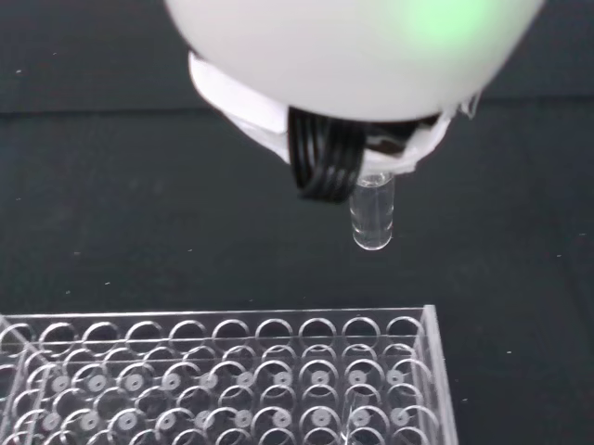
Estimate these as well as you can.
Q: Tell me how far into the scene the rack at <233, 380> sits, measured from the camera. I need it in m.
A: Roughly 0.366 meters
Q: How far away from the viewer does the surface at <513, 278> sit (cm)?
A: Roughly 40.8 centimeters
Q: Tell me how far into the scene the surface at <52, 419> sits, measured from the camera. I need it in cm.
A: Roughly 35.4 centimeters
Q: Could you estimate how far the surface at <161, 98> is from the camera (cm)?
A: Roughly 53.5 centimeters
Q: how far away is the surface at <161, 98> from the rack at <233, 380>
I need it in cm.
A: Roughly 29.0 centimeters
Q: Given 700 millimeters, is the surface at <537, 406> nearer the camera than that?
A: Yep
